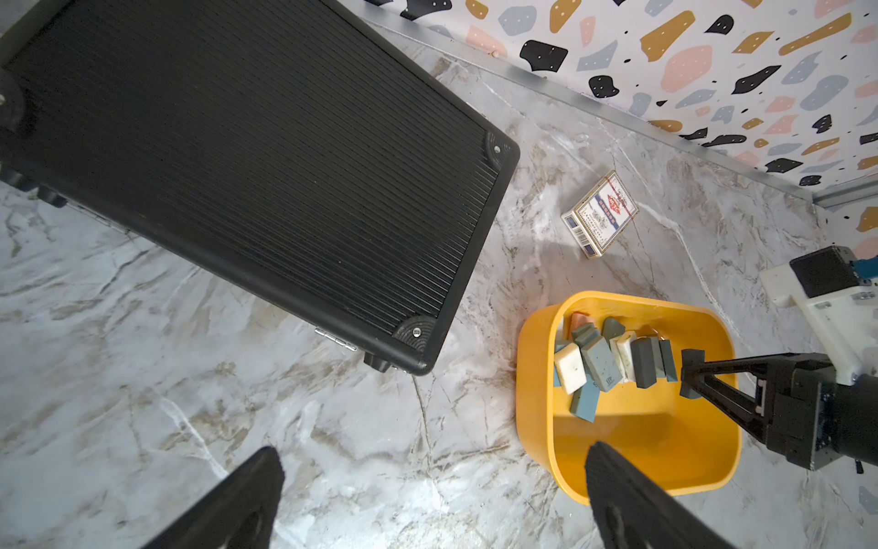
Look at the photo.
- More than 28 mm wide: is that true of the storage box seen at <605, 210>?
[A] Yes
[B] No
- [A]
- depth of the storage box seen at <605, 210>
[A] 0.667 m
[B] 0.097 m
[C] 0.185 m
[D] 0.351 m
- [D]
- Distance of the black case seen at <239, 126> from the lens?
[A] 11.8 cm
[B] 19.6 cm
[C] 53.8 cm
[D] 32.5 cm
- [B]
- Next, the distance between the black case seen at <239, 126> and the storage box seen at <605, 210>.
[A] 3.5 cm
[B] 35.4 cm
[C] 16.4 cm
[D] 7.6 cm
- [B]
